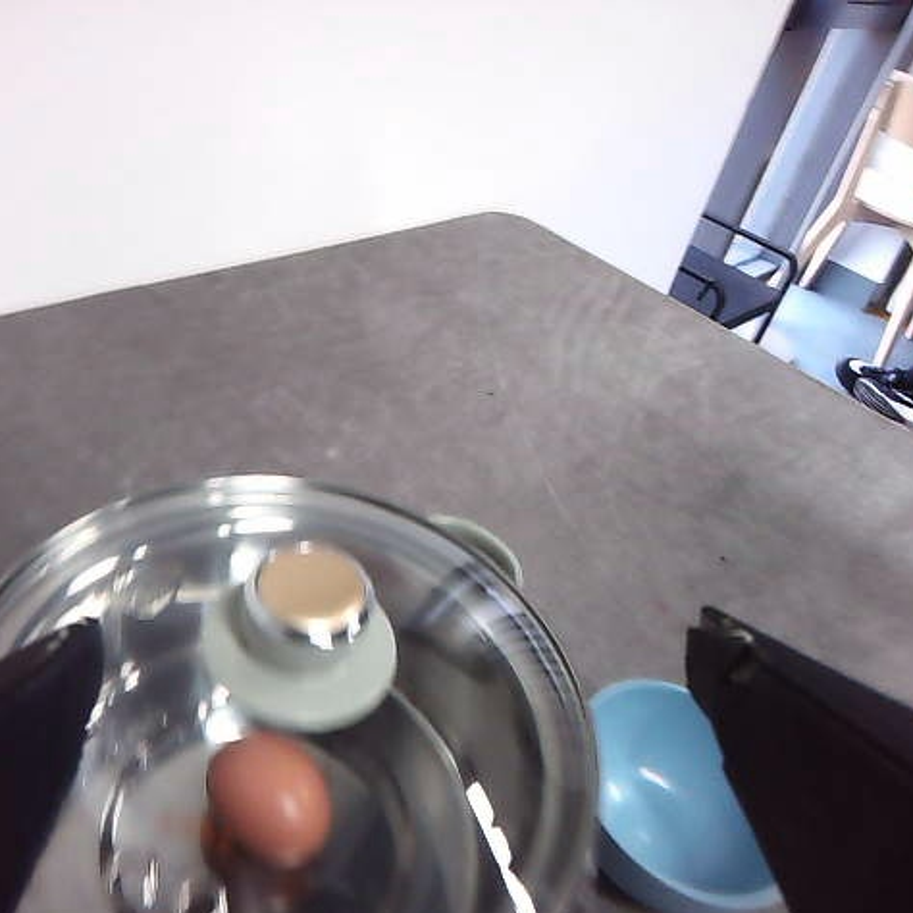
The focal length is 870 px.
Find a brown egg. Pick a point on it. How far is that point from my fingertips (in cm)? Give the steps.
Where the fingertips would meet: pixel (398, 640), depth ≈ 13.3 cm
Brown egg: pixel (266, 790), depth ≈ 36.2 cm
Forward = object depth − fingertip depth = 36.2 − 13.3 = 22.9 cm
Right of the fingertips ≈ -5.5 cm
Down from the fingertips ≈ 10.8 cm
Distance = √(forward² + right² + down²) = √(22.9² + (-5.5)² + 10.8²) = 25.9 cm
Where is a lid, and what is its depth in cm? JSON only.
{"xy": [297, 607], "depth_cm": 29.8}
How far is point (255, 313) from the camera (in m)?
0.815
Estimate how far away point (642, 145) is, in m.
1.297
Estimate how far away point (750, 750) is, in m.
0.092
